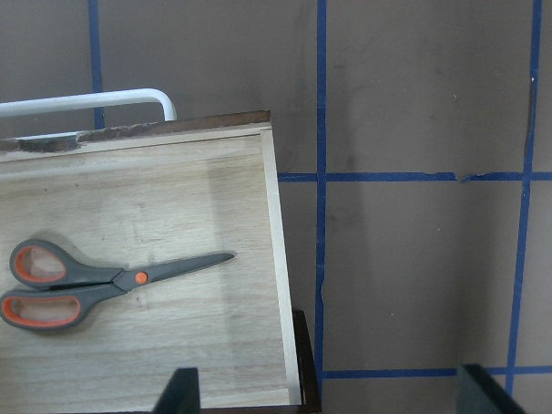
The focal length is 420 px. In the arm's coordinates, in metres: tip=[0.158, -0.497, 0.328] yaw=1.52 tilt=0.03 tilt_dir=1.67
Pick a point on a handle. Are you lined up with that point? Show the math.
Handle: at (29, 310)
Spot straight below the gripper: (297, 243)
Error right in the picture ≈ -0.236 m
Error up in the picture ≈ -0.036 m
Picture right, in the arm's axes = (cos(yaw), sin(yaw)) = (cos(1.52), sin(1.52)) = (0.051, 0.999)
Picture up, in the arm's axes = (-sin(yaw), cos(yaw)) = (-0.999, 0.051)
Move = error right · picture right + error up · picture up = -0.236 · (0.051, 0.999) + (-0.036) · (-0.999, 0.051) = (0.024, -0.238) m
Goal = tip + move = (0.158, -0.497) + (0.024, -0.238) = (0.182, -0.735) m
Distance to move = √(0.024² + (-0.238)²) = 0.239 m
Lined up (within 0.02 m)? 0.239 ≥ 0.02, so no
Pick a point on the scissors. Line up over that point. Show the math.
Scissors: at (69, 286)
Spot straight below the gripper: (297, 243)
Error right in the picture ≈ -0.199 m
Error up in the picture ≈ -0.015 m
Picture right, in the arm's axes = (cos(yaw), sin(yaw)) = (cos(1.52), sin(1.52)) = (0.051, 0.999)
Picture up, in the arm's axes = (-sin(yaw), cos(yaw)) = (-0.999, 0.051)
Move = error right · picture right + error up · picture up = -0.199 · (0.051, 0.999) + (-0.015) · (-0.999, 0.051) = (0.005, -0.200) m
Goal = tip + move = (0.158, -0.497) + (0.005, -0.200) = (0.163, -0.697) m
Distance to move = √(0.005² + (-0.200)²) = 0.200 m
Lined up before the move (within 0.02 m)? 0.200 ≥ 0.02, so no
